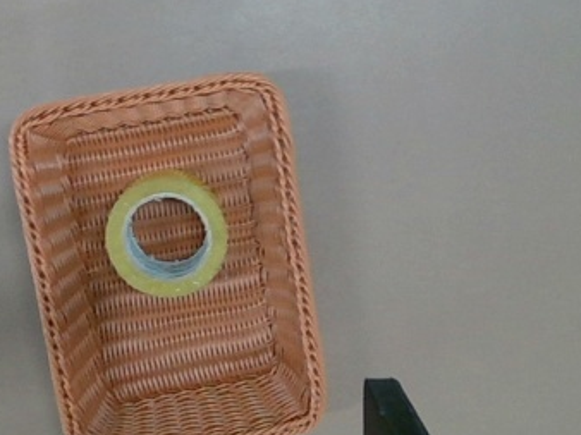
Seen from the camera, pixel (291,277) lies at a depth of 63.1 centimetres.
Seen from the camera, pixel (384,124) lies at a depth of 65.1 centimetres.
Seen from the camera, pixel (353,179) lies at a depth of 66.0 centimetres.
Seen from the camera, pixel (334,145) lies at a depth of 64.9 centimetres.
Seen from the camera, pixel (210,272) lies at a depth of 62.0 centimetres.
